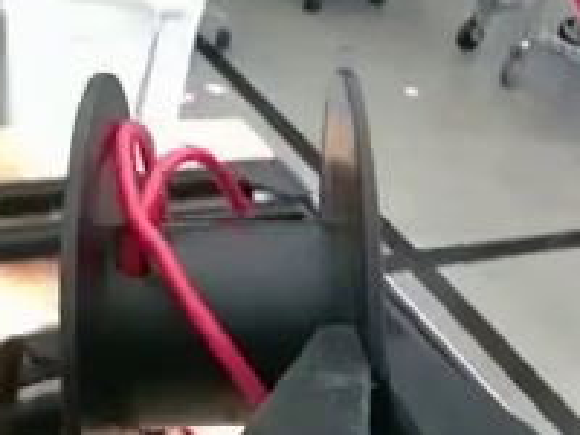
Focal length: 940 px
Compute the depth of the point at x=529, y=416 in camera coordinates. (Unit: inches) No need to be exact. The camera is 73 in from the point at x=529, y=416.
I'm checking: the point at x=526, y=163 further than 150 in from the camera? no
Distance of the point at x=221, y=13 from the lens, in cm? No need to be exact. 339 cm or so.
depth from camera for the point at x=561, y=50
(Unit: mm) Depth: 3288 mm.
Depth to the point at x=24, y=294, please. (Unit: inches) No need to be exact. It's roughly 24 in from the lens.
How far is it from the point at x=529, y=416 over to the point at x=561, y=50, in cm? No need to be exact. roughly 181 cm
